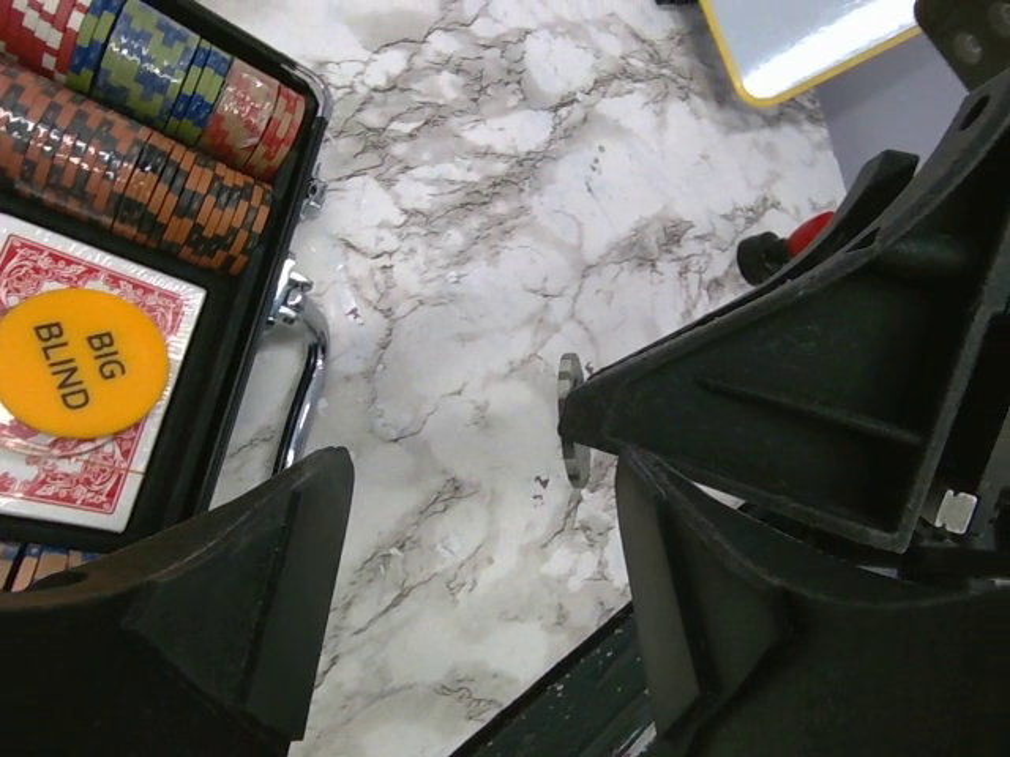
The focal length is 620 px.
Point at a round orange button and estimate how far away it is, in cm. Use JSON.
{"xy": [82, 354], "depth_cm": 19.5}
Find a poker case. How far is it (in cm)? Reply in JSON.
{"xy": [191, 445], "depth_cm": 20.4}
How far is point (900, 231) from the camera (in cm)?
12.7
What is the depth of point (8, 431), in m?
0.187
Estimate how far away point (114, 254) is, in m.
0.213
